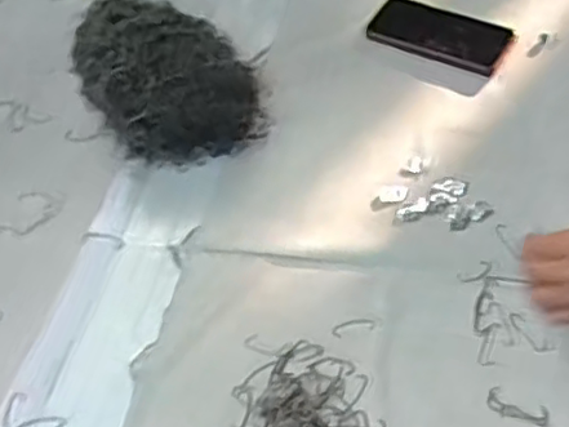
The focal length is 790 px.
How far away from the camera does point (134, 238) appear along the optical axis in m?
0.78

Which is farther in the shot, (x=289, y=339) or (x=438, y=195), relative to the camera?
(x=438, y=195)

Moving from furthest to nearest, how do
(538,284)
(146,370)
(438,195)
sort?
1. (438,195)
2. (146,370)
3. (538,284)

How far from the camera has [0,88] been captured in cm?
94.0

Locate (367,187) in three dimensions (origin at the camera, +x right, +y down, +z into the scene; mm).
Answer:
(85, -26, 795)

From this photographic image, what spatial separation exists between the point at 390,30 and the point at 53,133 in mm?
386

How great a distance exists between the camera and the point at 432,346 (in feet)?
2.19

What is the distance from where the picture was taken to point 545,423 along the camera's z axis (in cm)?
60.6

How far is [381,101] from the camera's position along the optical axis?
2.838 ft

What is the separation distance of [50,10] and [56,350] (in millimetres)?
466

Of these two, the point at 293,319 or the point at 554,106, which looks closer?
the point at 293,319

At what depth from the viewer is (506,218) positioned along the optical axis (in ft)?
2.46

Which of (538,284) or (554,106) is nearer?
(538,284)

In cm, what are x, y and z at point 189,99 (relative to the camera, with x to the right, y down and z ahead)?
(-8.7, -10.8, 79.0)

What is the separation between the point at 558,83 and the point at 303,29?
0.29 meters

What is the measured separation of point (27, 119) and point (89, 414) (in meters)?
0.37

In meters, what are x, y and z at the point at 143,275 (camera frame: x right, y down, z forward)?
(-0.125, 0.058, 0.750)

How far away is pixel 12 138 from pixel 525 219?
1.779 ft

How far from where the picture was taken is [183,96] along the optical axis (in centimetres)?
78.8

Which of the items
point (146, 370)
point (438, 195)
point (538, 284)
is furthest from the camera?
point (438, 195)

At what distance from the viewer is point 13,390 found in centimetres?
70.1

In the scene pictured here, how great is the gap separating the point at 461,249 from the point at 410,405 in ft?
0.55

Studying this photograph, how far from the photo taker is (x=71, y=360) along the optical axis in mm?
707
